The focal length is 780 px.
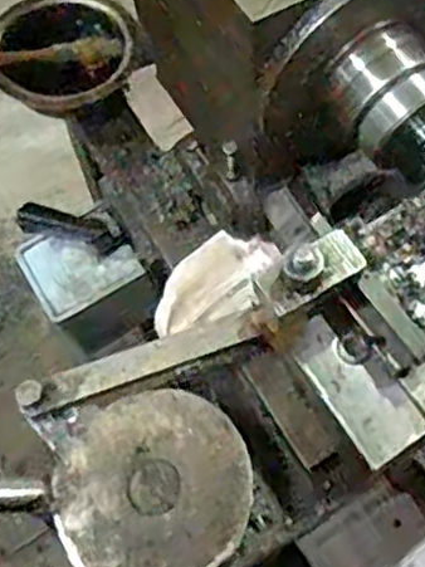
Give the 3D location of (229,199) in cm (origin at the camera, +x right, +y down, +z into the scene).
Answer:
(1.2, -6.0, 54.7)

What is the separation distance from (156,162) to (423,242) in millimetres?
340

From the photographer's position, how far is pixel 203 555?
407 millimetres

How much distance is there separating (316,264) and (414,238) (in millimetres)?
94

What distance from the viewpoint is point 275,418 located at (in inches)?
17.70

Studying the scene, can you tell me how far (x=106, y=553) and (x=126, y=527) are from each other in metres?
0.01

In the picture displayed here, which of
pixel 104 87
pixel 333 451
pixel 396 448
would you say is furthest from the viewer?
pixel 104 87

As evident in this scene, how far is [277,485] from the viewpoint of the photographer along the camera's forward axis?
17.44 inches

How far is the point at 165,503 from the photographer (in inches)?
16.49

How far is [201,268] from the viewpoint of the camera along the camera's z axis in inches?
25.73

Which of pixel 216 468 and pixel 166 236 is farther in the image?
pixel 166 236

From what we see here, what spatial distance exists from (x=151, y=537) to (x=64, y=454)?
6.3 centimetres

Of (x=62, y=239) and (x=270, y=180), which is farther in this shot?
(x=62, y=239)

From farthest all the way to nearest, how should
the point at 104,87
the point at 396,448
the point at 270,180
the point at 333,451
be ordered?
1. the point at 104,87
2. the point at 270,180
3. the point at 333,451
4. the point at 396,448

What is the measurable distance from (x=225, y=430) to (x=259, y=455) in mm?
33

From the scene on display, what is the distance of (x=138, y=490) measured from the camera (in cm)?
42.3

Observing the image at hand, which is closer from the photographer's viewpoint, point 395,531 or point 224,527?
point 224,527

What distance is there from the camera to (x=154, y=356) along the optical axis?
1.465 ft

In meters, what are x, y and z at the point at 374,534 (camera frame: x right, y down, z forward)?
(0.112, 0.171, 0.551)

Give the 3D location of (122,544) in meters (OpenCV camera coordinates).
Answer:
(-0.043, 0.128, 0.414)

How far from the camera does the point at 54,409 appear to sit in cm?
44.1

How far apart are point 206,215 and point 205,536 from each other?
0.34 meters

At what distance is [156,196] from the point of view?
27.68 inches
